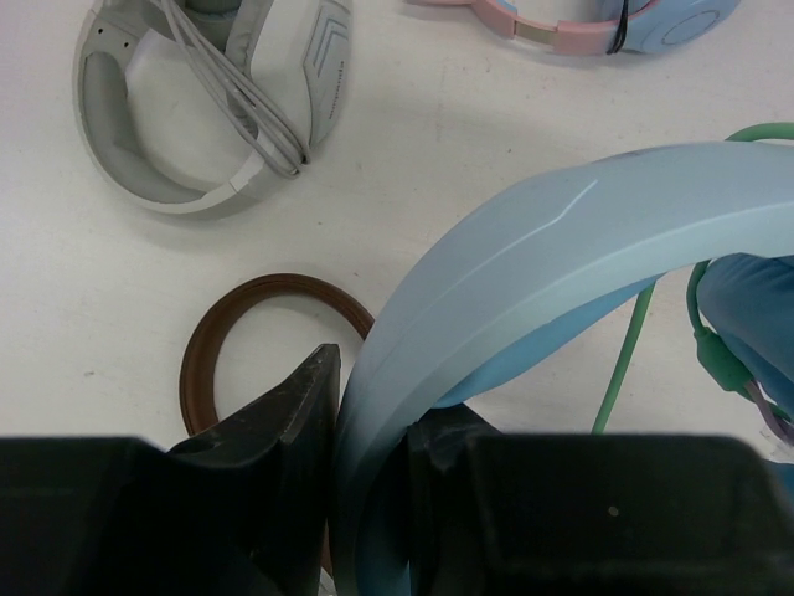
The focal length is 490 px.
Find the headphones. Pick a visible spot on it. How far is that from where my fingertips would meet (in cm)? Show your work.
Where the fingertips would meet: at (370, 357), depth ≈ 14.9 cm
Headphones: at (218, 34), depth ≈ 29.7 cm
Ahead = object depth − fingertip depth = 29.7 − 14.9 = 14.8 cm
Right of the fingertips ≈ -9.8 cm
Down from the fingertips ≈ -18.2 cm
Distance = √(ahead² + right² + down²) = √(14.8² + (-9.8)² + (-18.2)²) = 25.4 cm
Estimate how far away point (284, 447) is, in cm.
7.4
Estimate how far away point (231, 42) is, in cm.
28.3
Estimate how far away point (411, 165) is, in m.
0.368
